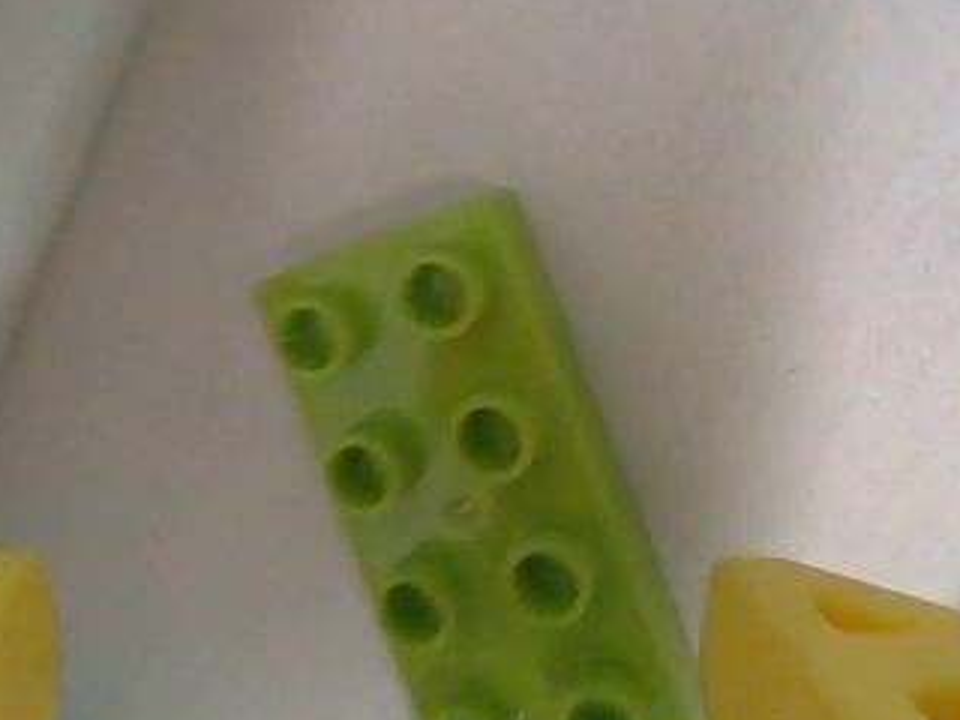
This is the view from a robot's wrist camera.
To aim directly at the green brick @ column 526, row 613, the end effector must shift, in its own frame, down.
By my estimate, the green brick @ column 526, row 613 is 12.7 centimeters from the camera.
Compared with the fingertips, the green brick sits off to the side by 1.7 centimeters right.
